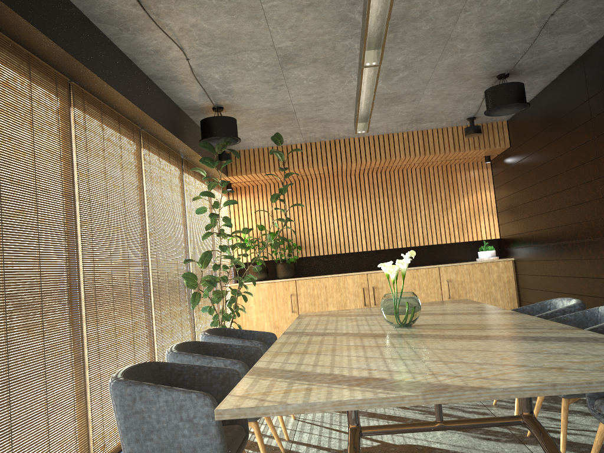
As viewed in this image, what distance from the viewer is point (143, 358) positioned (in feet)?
16.7

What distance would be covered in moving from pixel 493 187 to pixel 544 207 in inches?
88.7

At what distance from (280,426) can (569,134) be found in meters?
4.76

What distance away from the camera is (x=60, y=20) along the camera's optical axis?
361cm

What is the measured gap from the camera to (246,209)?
9837 mm

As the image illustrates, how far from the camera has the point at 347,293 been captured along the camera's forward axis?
29.5 ft

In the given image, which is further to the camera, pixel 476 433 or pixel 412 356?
pixel 476 433

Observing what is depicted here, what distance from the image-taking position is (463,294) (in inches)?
348

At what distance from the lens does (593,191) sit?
586cm

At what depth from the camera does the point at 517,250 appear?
8588 mm

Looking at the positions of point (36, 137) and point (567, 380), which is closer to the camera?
point (567, 380)

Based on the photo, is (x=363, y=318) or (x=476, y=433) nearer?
(x=476, y=433)

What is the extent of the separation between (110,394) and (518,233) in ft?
24.0

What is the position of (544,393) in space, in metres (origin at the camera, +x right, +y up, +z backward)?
(0.84, -0.58, -1.81)

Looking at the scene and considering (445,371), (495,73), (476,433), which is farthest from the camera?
(495,73)

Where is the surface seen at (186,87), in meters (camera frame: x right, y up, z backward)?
(-1.25, 1.52, -5.69)

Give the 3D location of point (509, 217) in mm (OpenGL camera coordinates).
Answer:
(3497, 154, -8798)

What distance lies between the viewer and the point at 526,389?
182 centimetres

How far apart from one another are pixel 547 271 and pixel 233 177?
5094mm

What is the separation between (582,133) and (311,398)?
17.8 ft

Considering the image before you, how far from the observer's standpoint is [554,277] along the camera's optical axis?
720 cm

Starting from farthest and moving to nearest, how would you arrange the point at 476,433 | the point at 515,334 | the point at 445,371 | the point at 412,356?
1. the point at 476,433
2. the point at 515,334
3. the point at 412,356
4. the point at 445,371

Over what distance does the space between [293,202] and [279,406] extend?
314 inches
